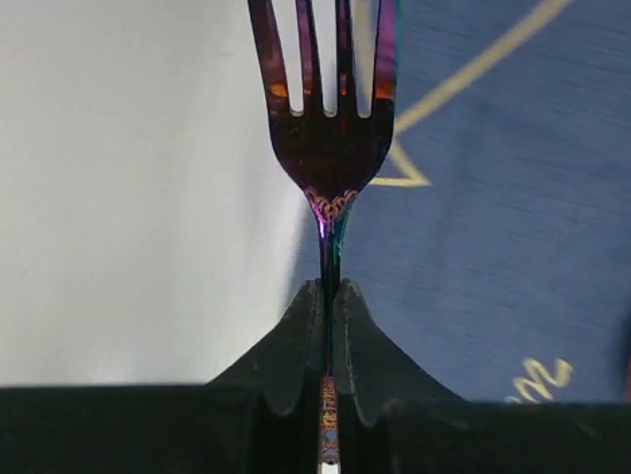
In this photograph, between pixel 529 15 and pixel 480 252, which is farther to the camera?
pixel 480 252

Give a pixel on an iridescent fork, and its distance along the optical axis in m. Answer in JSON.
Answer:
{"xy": [331, 148], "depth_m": 0.130}

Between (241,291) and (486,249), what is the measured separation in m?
0.131

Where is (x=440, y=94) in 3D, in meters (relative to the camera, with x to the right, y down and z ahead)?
(0.057, -0.064, 0.235)

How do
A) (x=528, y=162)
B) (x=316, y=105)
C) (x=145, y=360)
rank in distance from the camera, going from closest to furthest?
(x=316, y=105), (x=528, y=162), (x=145, y=360)

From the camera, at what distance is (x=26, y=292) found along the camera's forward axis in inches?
11.85

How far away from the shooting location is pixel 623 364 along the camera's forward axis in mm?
285

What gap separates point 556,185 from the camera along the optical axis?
0.812 ft

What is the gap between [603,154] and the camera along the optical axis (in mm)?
239

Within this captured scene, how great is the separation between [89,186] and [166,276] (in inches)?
2.41

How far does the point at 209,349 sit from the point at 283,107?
0.678ft

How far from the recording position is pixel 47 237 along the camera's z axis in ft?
0.934

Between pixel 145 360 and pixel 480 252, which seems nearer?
pixel 480 252

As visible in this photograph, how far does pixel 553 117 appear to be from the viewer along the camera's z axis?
23.5 centimetres

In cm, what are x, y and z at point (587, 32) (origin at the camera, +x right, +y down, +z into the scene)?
(11.6, -8.7, 21.9)

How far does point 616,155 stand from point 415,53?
0.106m

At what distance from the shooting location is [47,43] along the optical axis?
0.792 feet

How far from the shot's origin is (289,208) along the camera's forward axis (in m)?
0.264
